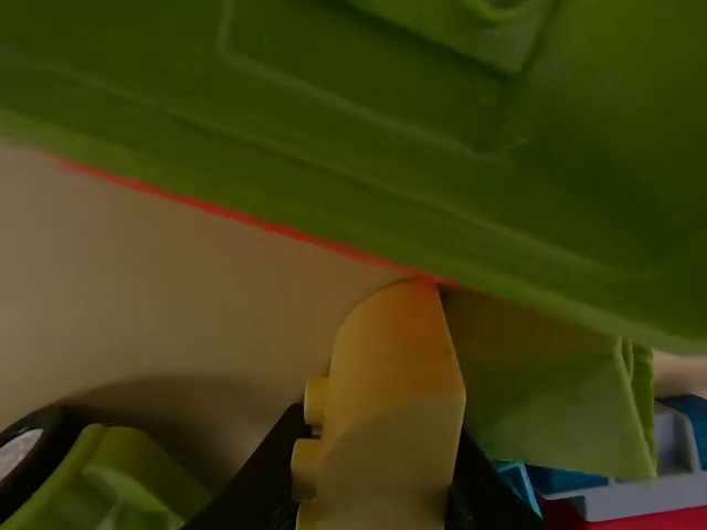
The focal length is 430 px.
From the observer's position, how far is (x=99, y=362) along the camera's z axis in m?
0.087

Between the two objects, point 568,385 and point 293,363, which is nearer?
point 568,385

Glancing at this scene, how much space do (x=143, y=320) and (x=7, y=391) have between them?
3.4cm

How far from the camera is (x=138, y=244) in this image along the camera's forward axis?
7.7cm

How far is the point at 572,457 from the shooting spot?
0.079 metres

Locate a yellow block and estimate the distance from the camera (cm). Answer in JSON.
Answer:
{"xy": [398, 410], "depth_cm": 5.8}

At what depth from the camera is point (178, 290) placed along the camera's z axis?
0.270ft

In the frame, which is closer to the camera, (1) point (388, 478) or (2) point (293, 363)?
(1) point (388, 478)

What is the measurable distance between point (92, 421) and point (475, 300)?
0.086 metres

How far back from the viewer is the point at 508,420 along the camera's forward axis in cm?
7.9

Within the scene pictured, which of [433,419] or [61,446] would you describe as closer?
[433,419]

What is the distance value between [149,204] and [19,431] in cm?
5.6

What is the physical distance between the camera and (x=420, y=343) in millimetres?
68

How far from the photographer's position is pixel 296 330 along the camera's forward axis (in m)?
0.089

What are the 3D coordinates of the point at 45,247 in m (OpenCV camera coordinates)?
(-0.056, -0.004, 0.076)

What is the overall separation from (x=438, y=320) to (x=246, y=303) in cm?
3.7

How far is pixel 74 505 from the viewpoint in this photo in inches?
2.80

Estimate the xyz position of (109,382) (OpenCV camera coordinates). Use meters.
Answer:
(-0.053, 0.024, 0.090)
